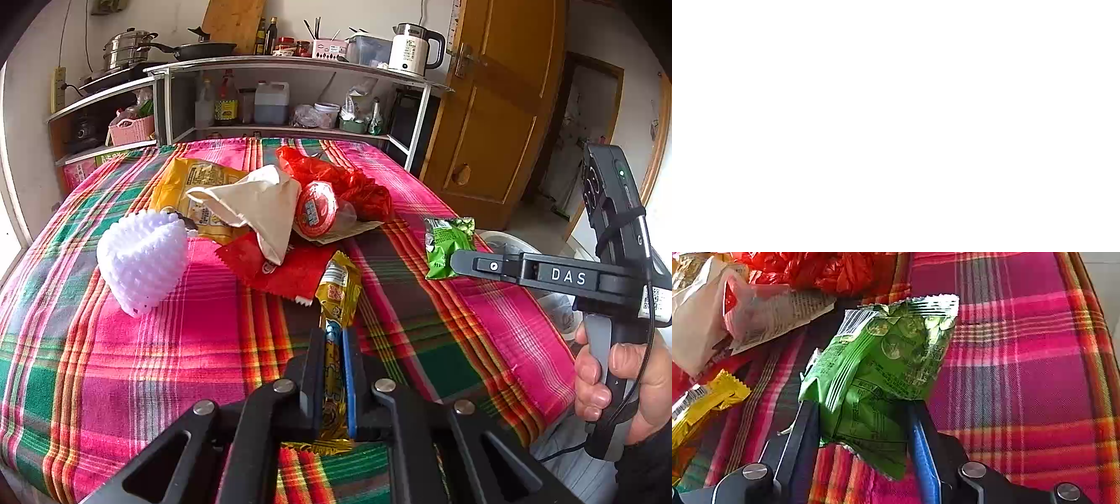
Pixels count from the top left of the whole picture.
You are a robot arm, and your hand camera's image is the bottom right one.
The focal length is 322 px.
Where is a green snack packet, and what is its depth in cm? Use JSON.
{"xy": [889, 367], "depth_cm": 11.9}
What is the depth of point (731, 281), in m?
0.21
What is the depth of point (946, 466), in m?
0.08
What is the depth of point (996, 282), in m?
0.17
